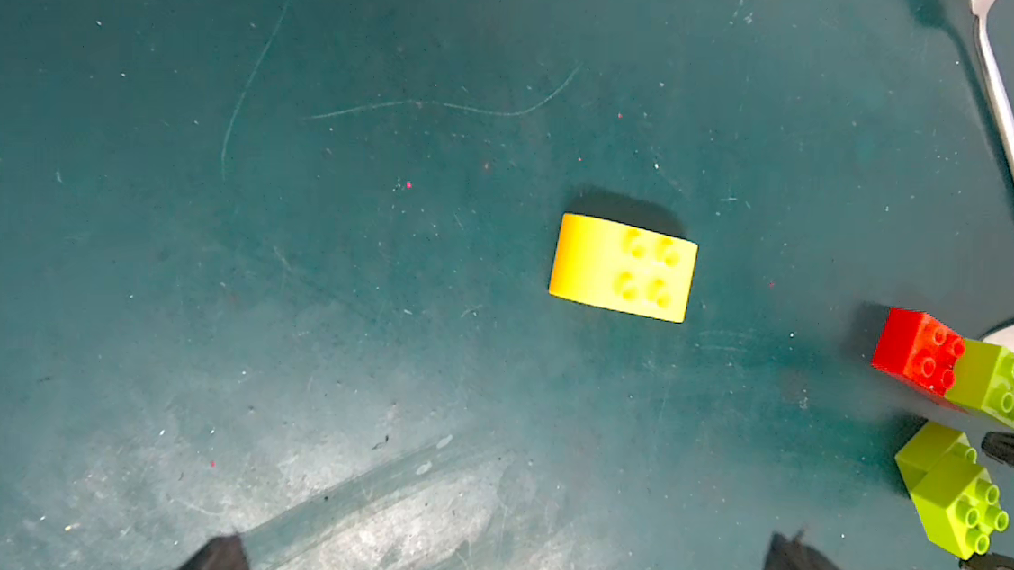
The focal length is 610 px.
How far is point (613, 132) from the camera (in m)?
0.256
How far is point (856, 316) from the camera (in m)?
0.313
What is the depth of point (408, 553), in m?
0.235
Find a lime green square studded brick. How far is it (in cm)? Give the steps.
Pixel: (999, 383)
Edges: (983, 413), (1010, 350)
Apparent span = √((1010 − 983)² + (413 − 350)²) = 69 px
True span ≈ 3.1 cm
Distance from the camera = focal length × true span ÷ apparent span = 610 × 3.1 ÷ 69 = 27.4 cm
